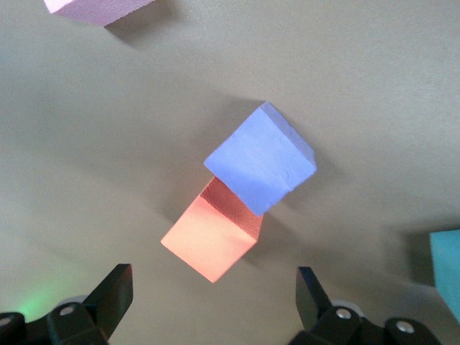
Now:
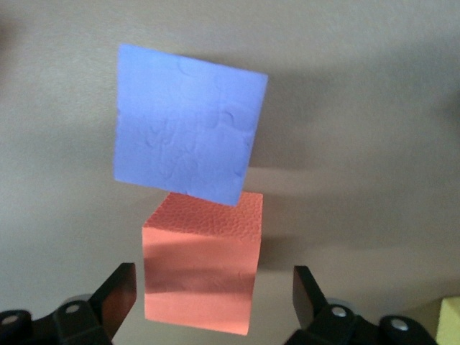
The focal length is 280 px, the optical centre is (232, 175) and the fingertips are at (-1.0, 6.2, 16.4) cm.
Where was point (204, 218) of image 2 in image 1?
[231, 208]
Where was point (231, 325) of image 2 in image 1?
[208, 274]
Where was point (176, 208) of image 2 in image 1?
[216, 192]
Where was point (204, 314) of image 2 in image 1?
[197, 259]
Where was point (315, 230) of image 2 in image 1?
[280, 248]
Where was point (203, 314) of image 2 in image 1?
[197, 259]
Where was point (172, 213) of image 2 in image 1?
[214, 193]
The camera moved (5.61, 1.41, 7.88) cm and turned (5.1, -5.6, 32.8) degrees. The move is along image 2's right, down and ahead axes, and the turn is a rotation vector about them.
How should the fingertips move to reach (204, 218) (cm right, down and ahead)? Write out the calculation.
In image 1: (231, 208)
Lens distortion: small
Without the rotation = (231, 208) rotated by (-5.1, 5.6, -32.8) degrees = (283, 220)
Disparity in x = 283 − 204 = 79 px
Pixels from centre = 283 − 232 = 51 px
Depth = (focal length × move right − pixels from centre × move ahead) / disparity = (280 × 5.61 − 51 × 7.88) / 79 = (1570.8 − 401.88) / 79 = 1168.92 / 79 = 14.8 cm
Right of the camera = (x − centre x) × depth / focal length = (204 − 232) × 14.8 / 280 = -1.5 cm
Down from the camera = (y − centre y) × depth / focal length = (218 − 175) × 14.8 / 280 = 2.3 cm
From the fingertips = (right, down, depth) − fingertips = (-1.5, 2.3, 14.8) − (-1.0, 6.2, 16.4) = (-0.5, -3.9, -1.6) cm
Between the fingers? no
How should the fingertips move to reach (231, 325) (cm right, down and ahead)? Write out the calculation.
In image 1: (208, 274)
Lens distortion: small
Without the rotation = (208, 274) rotated by (-5.1, 5.6, -32.8) degrees = (301, 292)
Disparity in x = 301 − 231 = 70 px
Pixels from centre = 301 − 232 = 69 px
Depth = (focal length × move right − pixels from centre × move ahead) / disparity = (280 × 5.61 − 69 × 7.88) / 70 = (1570.8 − 543.72) / 70 = 1027.08 / 70 = 14.7 cm
Right of the camera = (x − centre x) × depth / focal length = (231 − 232) × 14.7 / 280 = -0.1 cm
Down from the camera = (y − centre y) × depth / focal length = (325 − 175) × 14.7 / 280 = 7.9 cm
From the fingertips = (right, down, depth) − fingertips = (-0.1, 7.9, 14.7) − (-1.0, 6.2, 16.4) = (0.9, 1.7, -1.7) cm
Between the fingers? maybe
